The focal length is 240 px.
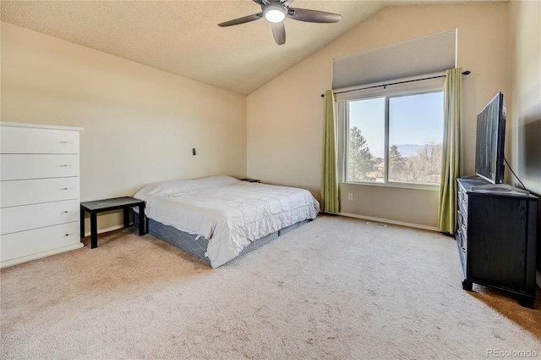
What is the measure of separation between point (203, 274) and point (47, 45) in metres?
3.24

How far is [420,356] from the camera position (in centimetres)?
133

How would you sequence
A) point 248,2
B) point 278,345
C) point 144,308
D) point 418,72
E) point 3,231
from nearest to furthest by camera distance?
point 278,345
point 144,308
point 3,231
point 248,2
point 418,72

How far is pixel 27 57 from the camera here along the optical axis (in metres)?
2.76

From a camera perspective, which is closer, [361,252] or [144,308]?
[144,308]

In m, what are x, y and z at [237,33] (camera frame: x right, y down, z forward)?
(-0.47, -2.06, 3.45)

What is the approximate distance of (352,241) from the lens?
10.2 ft

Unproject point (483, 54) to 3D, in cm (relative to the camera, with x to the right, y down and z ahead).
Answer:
(270, -158, 310)

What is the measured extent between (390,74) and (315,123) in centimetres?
139

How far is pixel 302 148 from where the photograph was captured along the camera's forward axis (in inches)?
188

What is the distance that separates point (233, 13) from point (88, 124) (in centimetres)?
238

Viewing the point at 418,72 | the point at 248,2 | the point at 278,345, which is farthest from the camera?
the point at 418,72

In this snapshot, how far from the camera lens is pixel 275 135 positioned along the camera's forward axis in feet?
16.9

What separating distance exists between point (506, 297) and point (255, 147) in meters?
4.54

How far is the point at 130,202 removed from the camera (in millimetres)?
3254

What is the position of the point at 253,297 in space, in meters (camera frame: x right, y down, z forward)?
(-0.14, 0.92, 1.91)

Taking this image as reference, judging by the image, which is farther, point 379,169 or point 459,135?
point 379,169

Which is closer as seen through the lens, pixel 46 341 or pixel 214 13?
pixel 46 341

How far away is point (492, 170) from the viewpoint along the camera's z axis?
6.64ft

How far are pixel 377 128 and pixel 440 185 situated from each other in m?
1.27

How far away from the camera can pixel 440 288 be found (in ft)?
6.63

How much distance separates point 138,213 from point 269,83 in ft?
11.8

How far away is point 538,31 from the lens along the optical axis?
210 cm
